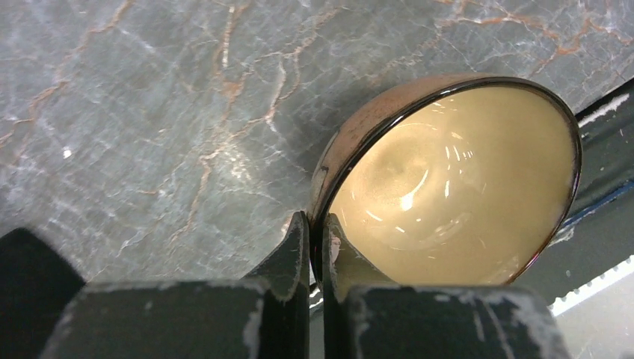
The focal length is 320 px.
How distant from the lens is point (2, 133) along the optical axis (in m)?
0.187

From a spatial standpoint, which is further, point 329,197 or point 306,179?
point 306,179

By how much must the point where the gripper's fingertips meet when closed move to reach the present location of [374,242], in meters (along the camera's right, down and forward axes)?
(0.032, 0.017, 0.038)

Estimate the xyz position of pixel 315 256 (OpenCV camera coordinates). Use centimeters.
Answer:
(-0.2, 2.2, 9.4)

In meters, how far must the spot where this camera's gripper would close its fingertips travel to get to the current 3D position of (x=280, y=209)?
0.066

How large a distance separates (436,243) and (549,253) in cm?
10.4

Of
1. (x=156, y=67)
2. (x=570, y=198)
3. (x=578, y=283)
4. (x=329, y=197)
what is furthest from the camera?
(x=578, y=283)

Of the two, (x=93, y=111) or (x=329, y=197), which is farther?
(x=93, y=111)

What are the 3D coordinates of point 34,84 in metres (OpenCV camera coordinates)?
(-0.163, -0.055, 0.181)

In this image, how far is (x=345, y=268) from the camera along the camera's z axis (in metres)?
0.084

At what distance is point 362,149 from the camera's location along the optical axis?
0.110m

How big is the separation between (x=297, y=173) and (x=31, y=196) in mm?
163

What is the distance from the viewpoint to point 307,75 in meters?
0.191

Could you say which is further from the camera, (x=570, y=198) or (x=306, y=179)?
(x=306, y=179)

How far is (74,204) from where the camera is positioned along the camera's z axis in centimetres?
19.9

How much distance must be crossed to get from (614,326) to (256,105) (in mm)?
319

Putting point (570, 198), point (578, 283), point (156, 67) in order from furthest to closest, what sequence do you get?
point (578, 283) → point (156, 67) → point (570, 198)

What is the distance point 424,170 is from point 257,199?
105mm

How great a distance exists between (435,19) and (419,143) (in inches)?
2.96

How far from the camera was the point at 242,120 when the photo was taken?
0.195m

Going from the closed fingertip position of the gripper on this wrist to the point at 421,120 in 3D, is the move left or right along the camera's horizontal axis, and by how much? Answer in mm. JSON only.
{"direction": "right", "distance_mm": 55}

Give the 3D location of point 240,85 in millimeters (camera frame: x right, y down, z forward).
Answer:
(-48, -56, 190)

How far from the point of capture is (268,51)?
186 mm

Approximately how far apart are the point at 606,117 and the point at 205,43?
25.8 centimetres

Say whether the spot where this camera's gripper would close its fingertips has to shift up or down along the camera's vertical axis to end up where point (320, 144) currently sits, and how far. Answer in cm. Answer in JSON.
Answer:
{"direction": "up", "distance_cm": 4.1}

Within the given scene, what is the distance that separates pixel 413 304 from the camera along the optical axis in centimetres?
3.3

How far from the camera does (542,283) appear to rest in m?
0.234
